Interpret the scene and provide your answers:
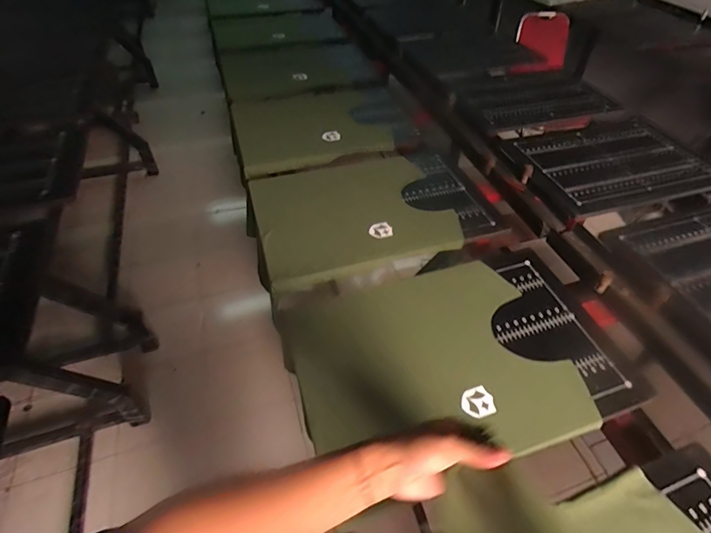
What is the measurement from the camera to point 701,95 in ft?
6.85

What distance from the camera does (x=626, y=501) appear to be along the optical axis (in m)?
0.59

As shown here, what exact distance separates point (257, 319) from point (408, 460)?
136.9cm

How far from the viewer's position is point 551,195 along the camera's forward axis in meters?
1.08

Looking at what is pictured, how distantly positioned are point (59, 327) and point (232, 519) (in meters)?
1.53

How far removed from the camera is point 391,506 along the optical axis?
120.2 centimetres

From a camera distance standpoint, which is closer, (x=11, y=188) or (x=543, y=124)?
(x=11, y=188)

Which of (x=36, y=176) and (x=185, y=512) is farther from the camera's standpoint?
(x=36, y=176)

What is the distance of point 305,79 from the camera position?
58.11 inches

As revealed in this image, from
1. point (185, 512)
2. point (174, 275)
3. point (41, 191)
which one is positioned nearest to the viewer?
point (185, 512)

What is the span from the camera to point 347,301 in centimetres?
94.9

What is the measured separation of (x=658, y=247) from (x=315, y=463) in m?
0.95

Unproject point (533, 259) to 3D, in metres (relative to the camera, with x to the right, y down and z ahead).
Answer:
(0.409, -0.017, 0.928)

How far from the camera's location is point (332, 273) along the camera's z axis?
3.068 feet

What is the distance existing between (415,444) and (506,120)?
1.25 m

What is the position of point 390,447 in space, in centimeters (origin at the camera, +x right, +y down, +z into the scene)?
(3.6, 18.1, 42.6)

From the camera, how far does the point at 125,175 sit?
7.278 feet

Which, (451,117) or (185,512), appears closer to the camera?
(185,512)

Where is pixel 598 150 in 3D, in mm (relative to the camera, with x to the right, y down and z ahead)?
(754, -359, 1228)

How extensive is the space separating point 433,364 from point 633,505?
48.5 centimetres

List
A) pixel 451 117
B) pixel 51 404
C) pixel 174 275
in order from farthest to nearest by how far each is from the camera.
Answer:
1. pixel 174 275
2. pixel 51 404
3. pixel 451 117

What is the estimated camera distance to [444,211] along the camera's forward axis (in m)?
1.06

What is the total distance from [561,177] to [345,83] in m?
0.84
